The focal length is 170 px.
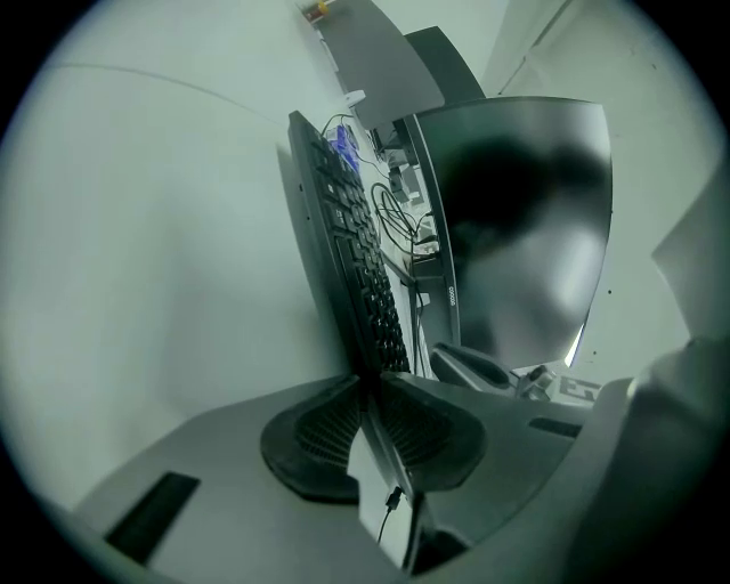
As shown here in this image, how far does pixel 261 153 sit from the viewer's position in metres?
0.09

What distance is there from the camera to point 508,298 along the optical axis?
0.940 feet

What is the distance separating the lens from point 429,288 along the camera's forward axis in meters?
0.41

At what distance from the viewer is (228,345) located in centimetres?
5.8

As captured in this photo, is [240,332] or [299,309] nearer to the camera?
[240,332]

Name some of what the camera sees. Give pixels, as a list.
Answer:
- keyboard (359, 264)

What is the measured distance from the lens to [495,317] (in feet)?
1.04

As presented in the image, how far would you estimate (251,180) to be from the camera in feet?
0.26

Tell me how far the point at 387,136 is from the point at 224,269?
0.82 metres

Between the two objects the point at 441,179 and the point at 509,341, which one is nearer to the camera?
the point at 441,179

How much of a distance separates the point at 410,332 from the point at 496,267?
234mm

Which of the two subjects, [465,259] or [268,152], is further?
[465,259]

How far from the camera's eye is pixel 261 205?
85mm

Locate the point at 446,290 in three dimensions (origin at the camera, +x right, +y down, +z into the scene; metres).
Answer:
(0.152, 0.001, 0.313)

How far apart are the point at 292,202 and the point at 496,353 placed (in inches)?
20.72

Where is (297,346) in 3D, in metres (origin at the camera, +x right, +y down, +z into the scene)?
(-0.040, 0.033, 0.093)

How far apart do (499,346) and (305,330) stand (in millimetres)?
466

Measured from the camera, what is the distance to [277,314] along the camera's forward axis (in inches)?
3.35
